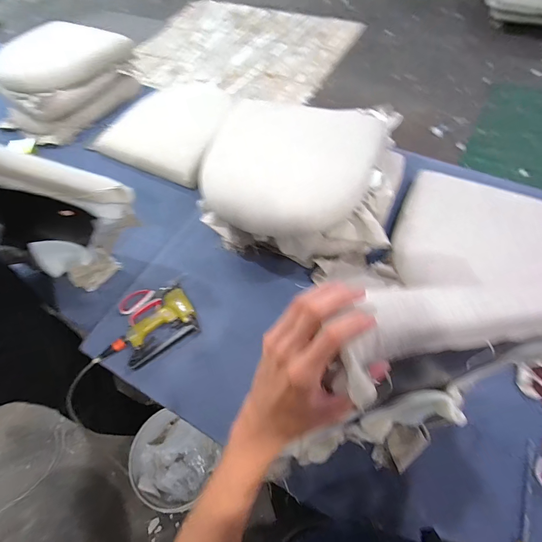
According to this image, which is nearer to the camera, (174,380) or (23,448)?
(174,380)

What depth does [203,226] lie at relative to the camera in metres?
1.024

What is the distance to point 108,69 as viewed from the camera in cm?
134.3

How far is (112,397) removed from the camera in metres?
1.117

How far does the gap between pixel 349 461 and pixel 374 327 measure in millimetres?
510

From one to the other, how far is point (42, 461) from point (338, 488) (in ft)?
4.708

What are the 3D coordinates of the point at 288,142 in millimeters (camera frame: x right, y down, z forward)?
(43, -316, 811)

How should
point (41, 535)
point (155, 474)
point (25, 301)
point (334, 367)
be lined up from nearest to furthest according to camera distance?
point (334, 367) < point (25, 301) < point (155, 474) < point (41, 535)

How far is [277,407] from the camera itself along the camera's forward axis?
285 millimetres

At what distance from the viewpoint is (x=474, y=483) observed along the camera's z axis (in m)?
0.644

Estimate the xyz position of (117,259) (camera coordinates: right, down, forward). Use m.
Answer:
(-0.453, -0.035, 0.972)

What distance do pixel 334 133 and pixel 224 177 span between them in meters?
0.295

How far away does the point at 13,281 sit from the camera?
0.832 m

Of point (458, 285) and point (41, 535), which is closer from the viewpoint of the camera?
point (458, 285)

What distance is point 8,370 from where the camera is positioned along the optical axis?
79.1cm

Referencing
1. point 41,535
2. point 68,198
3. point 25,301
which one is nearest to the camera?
point 68,198

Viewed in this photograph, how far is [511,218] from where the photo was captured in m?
0.866

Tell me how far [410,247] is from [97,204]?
74.3 centimetres

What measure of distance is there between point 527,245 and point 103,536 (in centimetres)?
173.8

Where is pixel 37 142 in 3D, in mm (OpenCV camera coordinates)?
(-919, -508, 1298)

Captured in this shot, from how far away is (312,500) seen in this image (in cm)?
64.1

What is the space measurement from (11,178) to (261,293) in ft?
1.925

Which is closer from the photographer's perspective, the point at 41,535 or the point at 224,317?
the point at 224,317
